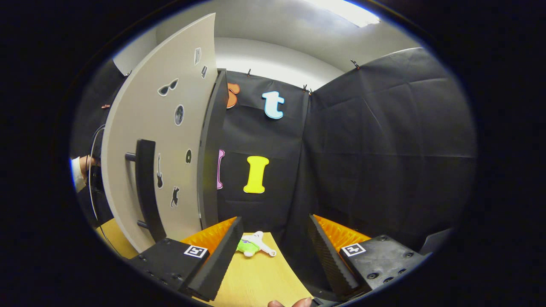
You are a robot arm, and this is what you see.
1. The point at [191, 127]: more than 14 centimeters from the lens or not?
yes
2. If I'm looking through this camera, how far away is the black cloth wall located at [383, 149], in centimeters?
48.7 centimeters
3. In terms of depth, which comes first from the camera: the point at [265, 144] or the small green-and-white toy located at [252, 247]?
the small green-and-white toy located at [252, 247]
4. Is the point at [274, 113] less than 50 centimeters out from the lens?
no
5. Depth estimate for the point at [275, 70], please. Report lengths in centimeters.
102.7 centimeters
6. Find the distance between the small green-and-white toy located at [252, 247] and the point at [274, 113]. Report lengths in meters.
1.017 meters
